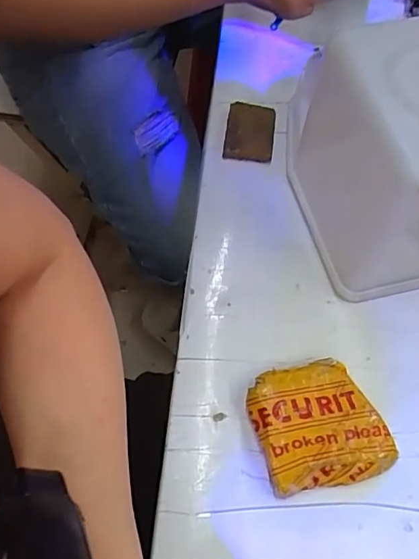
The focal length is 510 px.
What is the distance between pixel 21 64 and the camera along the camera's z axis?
707 mm

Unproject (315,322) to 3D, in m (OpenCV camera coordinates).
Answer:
(0.089, 0.036, 0.433)

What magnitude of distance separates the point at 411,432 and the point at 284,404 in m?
0.101

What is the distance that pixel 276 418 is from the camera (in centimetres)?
37.5

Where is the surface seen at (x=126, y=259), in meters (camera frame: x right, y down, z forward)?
(-0.196, -0.048, 1.198)

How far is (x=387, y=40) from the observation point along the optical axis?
355mm

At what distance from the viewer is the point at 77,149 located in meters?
0.694

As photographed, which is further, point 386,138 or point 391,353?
point 391,353

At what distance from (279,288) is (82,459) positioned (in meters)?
0.236

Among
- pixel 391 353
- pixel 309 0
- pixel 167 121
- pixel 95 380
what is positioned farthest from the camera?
pixel 167 121

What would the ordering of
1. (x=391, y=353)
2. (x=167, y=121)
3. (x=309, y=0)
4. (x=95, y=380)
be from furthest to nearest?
(x=167, y=121), (x=309, y=0), (x=391, y=353), (x=95, y=380)

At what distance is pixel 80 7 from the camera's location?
507mm

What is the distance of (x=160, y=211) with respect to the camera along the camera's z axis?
68.6 cm

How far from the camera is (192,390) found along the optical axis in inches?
15.86

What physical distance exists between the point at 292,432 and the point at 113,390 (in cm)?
15.8

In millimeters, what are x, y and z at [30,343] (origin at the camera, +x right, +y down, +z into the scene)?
(-94, 33, 267)

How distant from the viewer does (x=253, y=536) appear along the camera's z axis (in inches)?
14.02

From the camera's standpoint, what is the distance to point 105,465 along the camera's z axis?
0.869ft

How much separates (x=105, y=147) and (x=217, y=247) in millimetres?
294

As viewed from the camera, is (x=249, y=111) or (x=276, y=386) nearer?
(x=276, y=386)

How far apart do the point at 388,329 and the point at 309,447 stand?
126 mm

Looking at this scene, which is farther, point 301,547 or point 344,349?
point 344,349

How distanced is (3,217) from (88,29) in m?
0.393
